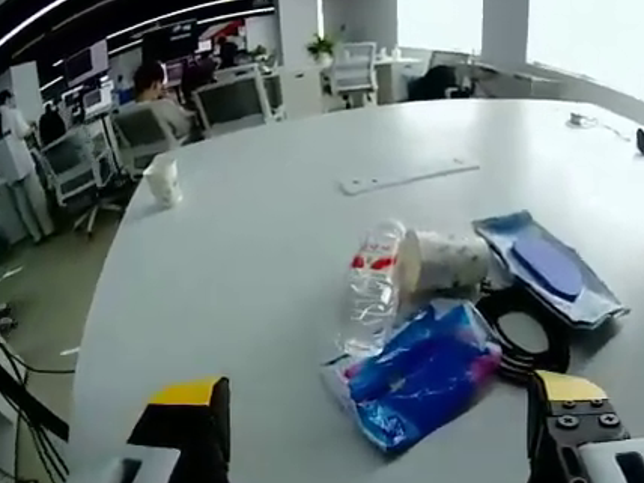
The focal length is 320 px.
Prompt: Say whether the blue pouch at (548, 268) sits closer to the lens than the blue packet at (420, 370) does.
Response: no

Prompt: From this vantage point, how far off is the crushed bottle at (375, 283)? Answer in cm. Number only.
Response: 28.0

Prompt: How much is the distance from the blue pouch at (548, 268) to the crushed bottle at (375, 283)? Answer in cm. Number only.
Response: 20.9

Prompt: The cup at (446, 258) is how far from the white worktop at (247, 220)? Answer in cm. Number only.
Response: 32.0

Prompt: Which one is closer to the lens, the white worktop at (247, 220) or the cup at (446, 258), in this image?
Response: cup

Prompt: Is point (276, 249) nearer than 80 centimeters to the camera or not?
Response: yes

Prompt: I want the depth gap: how far behind point (196, 327) is point (241, 277)? Answer in cm. Number only.
Response: 5.9

